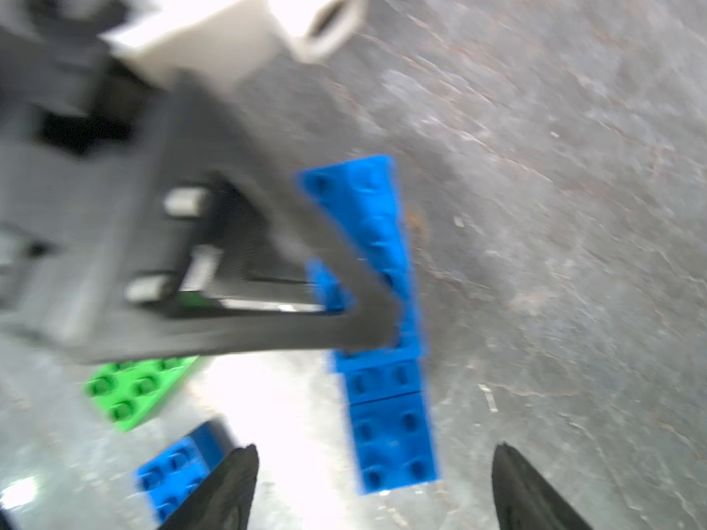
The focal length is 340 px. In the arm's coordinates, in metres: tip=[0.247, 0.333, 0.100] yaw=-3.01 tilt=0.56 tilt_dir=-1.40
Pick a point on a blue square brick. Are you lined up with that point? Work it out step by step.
Blue square brick: at (389, 424)
Where the gripper would land: (379, 432)
Error right in the picture ≈ 0.003 m
Error up in the picture ≈ 0.003 m
Picture right, in the arm's axes = (cos(yaw), sin(yaw)) = (cos(-3.01), sin(-3.01)) = (-0.991, -0.131)
Picture up, in the arm's axes = (-sin(yaw), cos(yaw)) = (0.131, -0.991)
Move = error right · picture right + error up · picture up = 0.003 · (-0.991, -0.131) + 0.003 · (0.131, -0.991) = (-0.003, -0.003) m
Target = tip + move = (0.247, 0.333) + (-0.003, -0.003) = (0.244, 0.330) m
Length of the move = √((-0.003)² + (-0.003)²) = 0.004 m
Lined up (within 0.02 m)? 0.004 < 0.02, so yes
